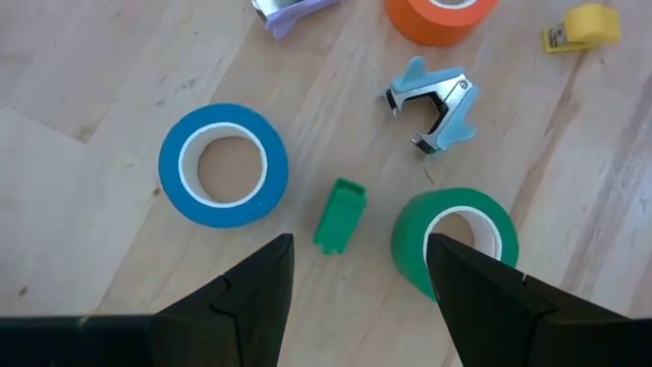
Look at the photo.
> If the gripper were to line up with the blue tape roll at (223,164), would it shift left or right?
left
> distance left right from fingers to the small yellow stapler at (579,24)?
right: 5.3in
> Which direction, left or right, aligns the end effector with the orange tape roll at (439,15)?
right
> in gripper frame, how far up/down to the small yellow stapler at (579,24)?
up: 3.1in
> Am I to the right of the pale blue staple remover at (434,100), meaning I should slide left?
no
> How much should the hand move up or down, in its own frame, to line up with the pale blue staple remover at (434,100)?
up: 1.5in
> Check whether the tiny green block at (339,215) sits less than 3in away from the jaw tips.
yes
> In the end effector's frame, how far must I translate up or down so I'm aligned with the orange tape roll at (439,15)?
up: 3.2in
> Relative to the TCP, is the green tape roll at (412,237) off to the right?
yes
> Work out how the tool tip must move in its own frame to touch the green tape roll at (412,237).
right: 1.3in, down: 1.1in, forward: 2.2in
